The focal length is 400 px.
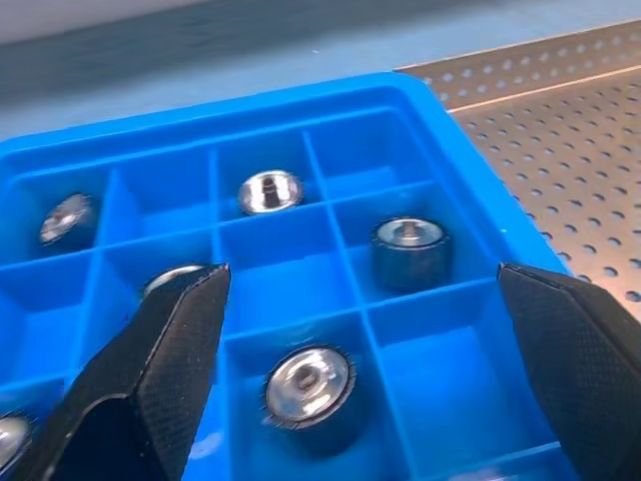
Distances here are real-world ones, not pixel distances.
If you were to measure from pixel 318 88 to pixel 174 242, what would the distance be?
0.337ft

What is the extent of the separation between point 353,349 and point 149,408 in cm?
10.5

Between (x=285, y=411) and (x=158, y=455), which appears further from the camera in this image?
(x=285, y=411)

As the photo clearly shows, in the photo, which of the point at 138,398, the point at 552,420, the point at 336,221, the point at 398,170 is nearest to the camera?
the point at 138,398

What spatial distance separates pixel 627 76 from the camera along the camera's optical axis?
11.98 inches

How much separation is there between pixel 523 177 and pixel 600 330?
0.712ft

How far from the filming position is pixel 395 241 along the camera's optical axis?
16.6 cm

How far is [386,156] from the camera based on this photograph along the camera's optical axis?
22.5 cm

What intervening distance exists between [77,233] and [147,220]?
0.03 m

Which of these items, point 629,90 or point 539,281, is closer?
point 539,281

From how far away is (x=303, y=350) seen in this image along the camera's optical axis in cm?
14.3

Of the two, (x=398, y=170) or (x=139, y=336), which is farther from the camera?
(x=398, y=170)

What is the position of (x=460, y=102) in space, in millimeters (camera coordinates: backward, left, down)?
(-292, -105, -104)

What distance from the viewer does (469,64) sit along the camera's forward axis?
0.885 ft

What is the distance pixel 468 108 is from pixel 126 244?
0.25m

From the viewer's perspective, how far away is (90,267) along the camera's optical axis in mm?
164

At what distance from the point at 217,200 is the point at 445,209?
0.11 meters

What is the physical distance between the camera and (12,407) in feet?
0.44

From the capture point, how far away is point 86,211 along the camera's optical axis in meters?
0.19

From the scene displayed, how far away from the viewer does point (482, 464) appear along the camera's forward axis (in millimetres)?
107

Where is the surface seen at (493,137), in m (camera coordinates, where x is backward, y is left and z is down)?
(-0.277, -0.123, -0.073)

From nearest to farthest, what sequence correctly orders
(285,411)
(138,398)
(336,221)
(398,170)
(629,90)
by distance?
(138,398), (285,411), (336,221), (398,170), (629,90)

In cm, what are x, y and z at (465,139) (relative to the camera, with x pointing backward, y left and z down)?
(-17.3, -6.5, -4.5)
